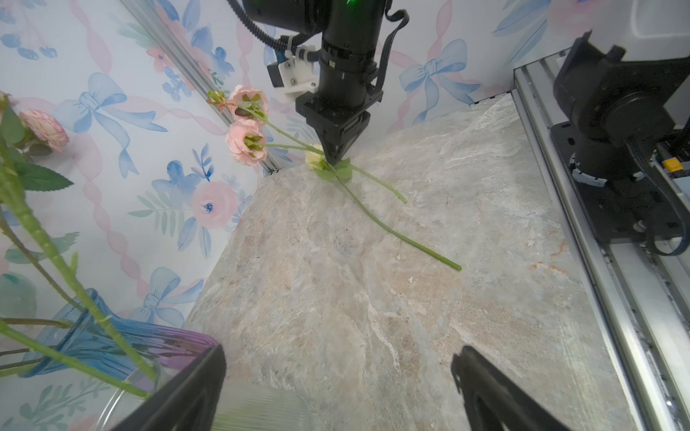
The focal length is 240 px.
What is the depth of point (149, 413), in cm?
6.3
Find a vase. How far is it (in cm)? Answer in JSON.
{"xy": [171, 346], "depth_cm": 38.5}
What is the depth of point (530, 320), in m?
0.259
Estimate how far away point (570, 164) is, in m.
0.318
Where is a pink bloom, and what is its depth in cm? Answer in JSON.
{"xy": [214, 198], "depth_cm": 69.8}
